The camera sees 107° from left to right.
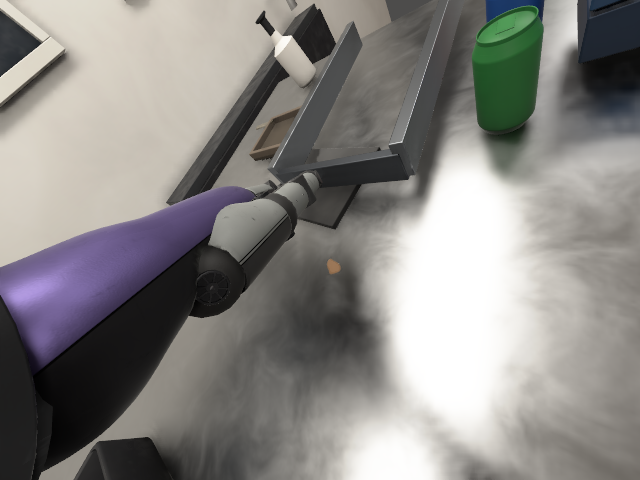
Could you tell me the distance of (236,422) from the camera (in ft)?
0.971

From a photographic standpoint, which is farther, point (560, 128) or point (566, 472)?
point (560, 128)

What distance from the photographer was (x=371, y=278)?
0.293 m

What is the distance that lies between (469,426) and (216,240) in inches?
9.09

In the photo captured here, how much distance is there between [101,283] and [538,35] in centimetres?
35.8

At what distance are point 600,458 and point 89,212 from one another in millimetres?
1018

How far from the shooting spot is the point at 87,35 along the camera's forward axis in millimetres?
660

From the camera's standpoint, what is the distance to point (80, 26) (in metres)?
0.649

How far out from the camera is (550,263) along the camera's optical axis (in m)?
0.207

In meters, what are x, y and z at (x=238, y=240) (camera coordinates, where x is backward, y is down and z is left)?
(-0.134, 0.000, 0.046)

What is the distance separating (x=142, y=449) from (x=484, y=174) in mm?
571

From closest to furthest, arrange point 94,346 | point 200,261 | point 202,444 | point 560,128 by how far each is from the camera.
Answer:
1. point 94,346
2. point 200,261
3. point 560,128
4. point 202,444

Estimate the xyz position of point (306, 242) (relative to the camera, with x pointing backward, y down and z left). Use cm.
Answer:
(-38.8, 0.4, 2.2)

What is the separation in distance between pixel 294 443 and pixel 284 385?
55 millimetres

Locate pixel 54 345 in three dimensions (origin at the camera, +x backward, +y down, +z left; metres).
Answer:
(-0.063, 0.028, 0.071)

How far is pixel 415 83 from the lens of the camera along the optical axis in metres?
0.301

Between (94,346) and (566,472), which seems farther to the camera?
(566,472)

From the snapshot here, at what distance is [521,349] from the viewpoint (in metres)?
0.190

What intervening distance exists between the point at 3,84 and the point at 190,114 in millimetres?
425

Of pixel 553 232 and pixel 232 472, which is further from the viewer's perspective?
pixel 232 472

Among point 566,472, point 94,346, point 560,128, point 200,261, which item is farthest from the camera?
point 560,128

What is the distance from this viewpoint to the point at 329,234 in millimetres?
369

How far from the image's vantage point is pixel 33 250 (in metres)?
0.612
